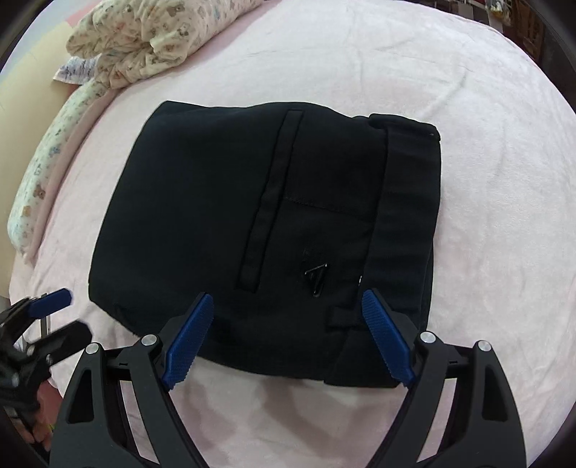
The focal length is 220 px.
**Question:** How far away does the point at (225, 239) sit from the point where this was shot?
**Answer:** 0.141 m

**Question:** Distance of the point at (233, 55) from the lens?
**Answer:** 0.336 m

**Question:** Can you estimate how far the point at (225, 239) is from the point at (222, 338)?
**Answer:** 0.065 m

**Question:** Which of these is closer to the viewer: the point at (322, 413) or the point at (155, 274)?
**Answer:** The point at (322, 413)

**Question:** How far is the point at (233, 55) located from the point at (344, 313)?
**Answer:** 0.487 m

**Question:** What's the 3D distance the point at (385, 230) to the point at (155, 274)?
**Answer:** 0.170 m

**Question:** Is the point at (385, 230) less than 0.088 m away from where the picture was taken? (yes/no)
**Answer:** No

